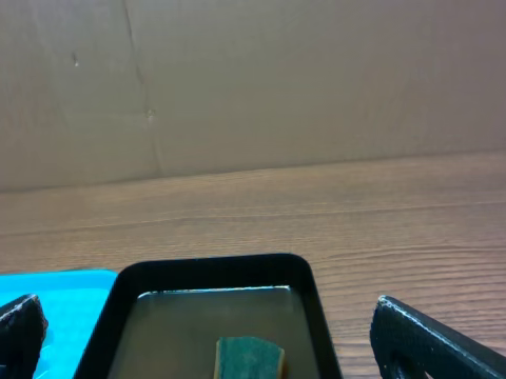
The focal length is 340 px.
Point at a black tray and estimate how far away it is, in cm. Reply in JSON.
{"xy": [186, 301], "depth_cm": 34.4}
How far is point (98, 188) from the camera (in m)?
0.65
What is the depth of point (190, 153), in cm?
62.9
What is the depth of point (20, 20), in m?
0.54
